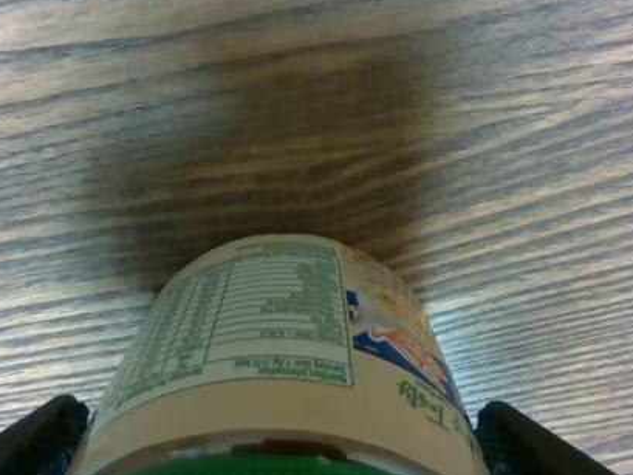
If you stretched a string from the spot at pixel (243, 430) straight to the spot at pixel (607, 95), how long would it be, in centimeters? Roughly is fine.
9 centimeters
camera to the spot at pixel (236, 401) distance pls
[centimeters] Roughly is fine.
6 centimeters
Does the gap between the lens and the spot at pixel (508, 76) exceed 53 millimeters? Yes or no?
Yes
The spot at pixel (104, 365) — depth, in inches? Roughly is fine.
5 inches
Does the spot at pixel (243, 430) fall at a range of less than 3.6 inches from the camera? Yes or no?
Yes
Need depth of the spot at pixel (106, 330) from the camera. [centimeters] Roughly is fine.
12 centimeters
